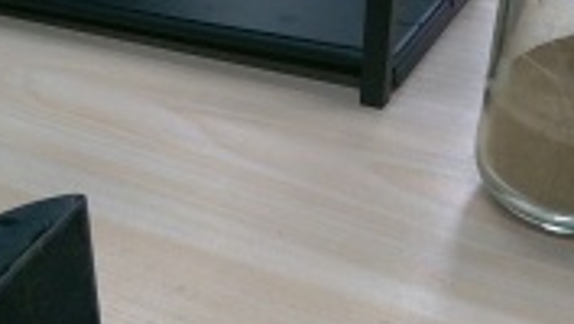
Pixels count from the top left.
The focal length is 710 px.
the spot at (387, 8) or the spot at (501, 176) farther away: The spot at (387, 8)
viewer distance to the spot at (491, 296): 19 centimetres
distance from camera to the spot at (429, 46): 34 centimetres
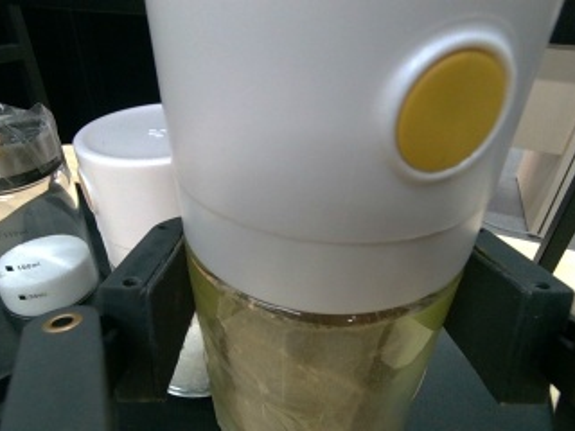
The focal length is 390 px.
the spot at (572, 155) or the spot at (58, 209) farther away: The spot at (572, 155)
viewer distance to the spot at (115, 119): 15 centimetres
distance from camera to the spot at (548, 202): 140 centimetres
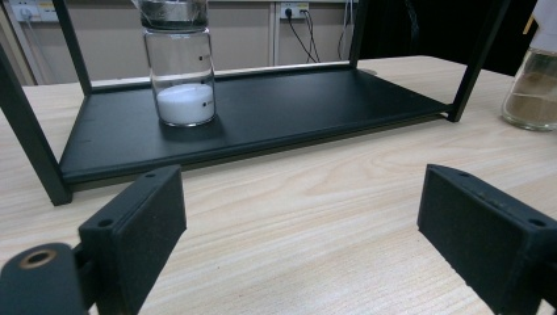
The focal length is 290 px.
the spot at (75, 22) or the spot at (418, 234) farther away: The spot at (75, 22)
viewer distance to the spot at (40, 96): 36 centimetres
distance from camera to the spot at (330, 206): 20 centimetres
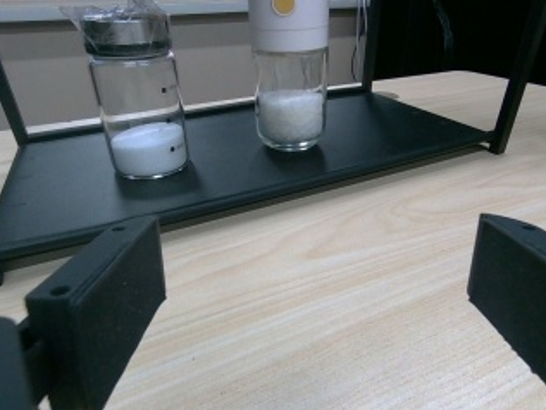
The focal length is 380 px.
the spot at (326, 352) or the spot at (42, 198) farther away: The spot at (42, 198)
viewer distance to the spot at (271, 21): 26 centimetres
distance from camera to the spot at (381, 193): 27 centimetres
